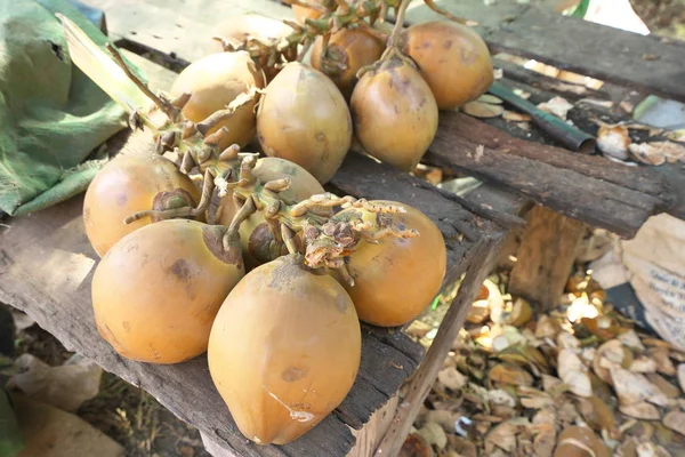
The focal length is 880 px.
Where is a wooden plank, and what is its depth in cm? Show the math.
Location: (541, 176)
Opposite edges: (436, 135), (655, 213)
Size in pixels = sqrt((655 - 436)**2 + (213 - 135)**2) = 232 px
Actual size ~ 35.6 cm
Distance = focal length * actual size / size in pixels = 880 * 35.6 / 232 = 135.0 cm
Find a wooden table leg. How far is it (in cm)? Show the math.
Location: (546, 256)
Opposite edges: (532, 301), (557, 213)
Size in pixels = sqrt((557 - 532)**2 + (301 - 213)**2) = 91 px
Actual size ~ 19.3 cm
Distance = focal length * actual size / size in pixels = 880 * 19.3 / 91 = 186.6 cm
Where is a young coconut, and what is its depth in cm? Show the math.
Location: (284, 351)
Opposite edges: (266, 442), (300, 259)
Size in pixels = sqrt((300 - 266)**2 + (442 - 259)**2) = 186 px
Actual size ~ 20.4 cm
Distance = focal length * actual size / size in pixels = 880 * 20.4 / 186 = 96.5 cm
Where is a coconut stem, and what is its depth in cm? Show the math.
Location: (144, 87)
Opposite edges: (106, 45), (176, 119)
Size in pixels = sqrt((176 - 106)**2 + (119 - 45)**2) = 102 px
Actual size ~ 12.7 cm
Distance = focal length * actual size / size in pixels = 880 * 12.7 / 102 = 109.6 cm
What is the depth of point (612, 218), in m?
1.280
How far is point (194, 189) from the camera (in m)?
1.132
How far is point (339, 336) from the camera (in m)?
0.970
